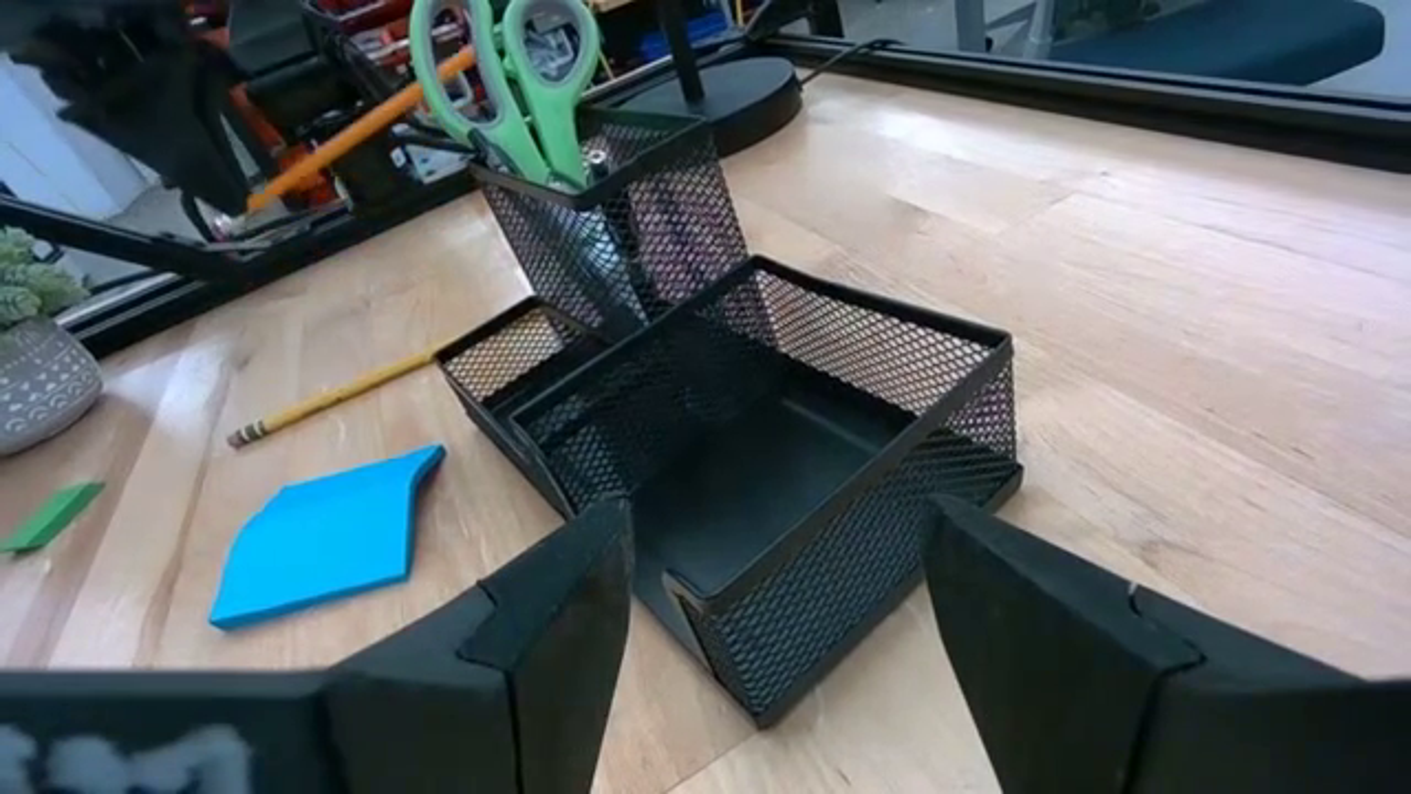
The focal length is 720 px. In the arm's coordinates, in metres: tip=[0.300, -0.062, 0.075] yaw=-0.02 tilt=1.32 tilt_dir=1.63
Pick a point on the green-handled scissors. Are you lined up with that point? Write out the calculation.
Green-handled scissors: at (545, 157)
Spot straight below the gripper: (873, 783)
Offset right in the image ≈ -0.073 m
Offset up in the image ≈ 0.210 m
Image right, in the arm's axes = (cos(yaw), sin(yaw)) = (cos(-0.02), sin(-0.02)) = (1.000, -0.020)
Image up, in the arm's axes = (-sin(yaw), cos(yaw)) = (0.020, 1.000)
Move = offset right × image right + offset up × image up = -0.073 × (1.000, -0.020) + 0.210 × (0.020, 1.000) = (-0.069, 0.211) m
New position = tip + move = (0.300, -0.062) + (-0.069, 0.211) = (0.231, 0.149) m
Distance to move = √((-0.069)² + 0.211²) = 0.222 m
Lined up (within 0.02 m)? 0.222 ≥ 0.02, so no
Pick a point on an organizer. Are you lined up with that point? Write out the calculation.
Organizer: at (625, 245)
Spot straight below the gripper: (873, 783)
Offset right in the image ≈ -0.040 m
Offset up in the image ≈ 0.138 m
Image right, in the arm's axes = (cos(yaw), sin(yaw)) = (cos(-0.02), sin(-0.02)) = (1.000, -0.020)
Image up, in the arm's axes = (-sin(yaw), cos(yaw)) = (0.020, 1.000)
Move = offset right × image right + offset up × image up = -0.040 × (1.000, -0.020) + 0.138 × (0.020, 1.000) = (-0.037, 0.139) m
New position = tip + move = (0.300, -0.062) + (-0.037, 0.139) = (0.263, 0.077) m
Distance to move = √((-0.037)² + 0.139²) = 0.144 m
Lined up (within 0.02 m)? 0.144 ≥ 0.02, so no
